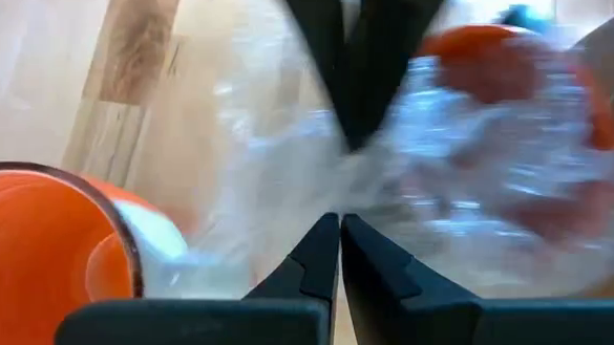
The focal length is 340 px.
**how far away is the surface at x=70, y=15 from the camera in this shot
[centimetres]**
19.9 centimetres or so.

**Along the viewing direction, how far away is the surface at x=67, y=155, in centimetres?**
Around 18.8 centimetres.

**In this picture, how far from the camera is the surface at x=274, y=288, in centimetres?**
Looks like 6.1 centimetres.

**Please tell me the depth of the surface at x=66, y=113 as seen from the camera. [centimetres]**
Depth: 19.0 centimetres.

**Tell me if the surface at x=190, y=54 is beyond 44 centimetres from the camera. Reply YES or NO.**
NO

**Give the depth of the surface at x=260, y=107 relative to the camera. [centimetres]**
Roughly 19.4 centimetres from the viewpoint.

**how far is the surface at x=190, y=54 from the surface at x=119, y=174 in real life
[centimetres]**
It comes to 7.8 centimetres.

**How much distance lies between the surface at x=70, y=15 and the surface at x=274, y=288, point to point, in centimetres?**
Estimated: 22.0 centimetres.

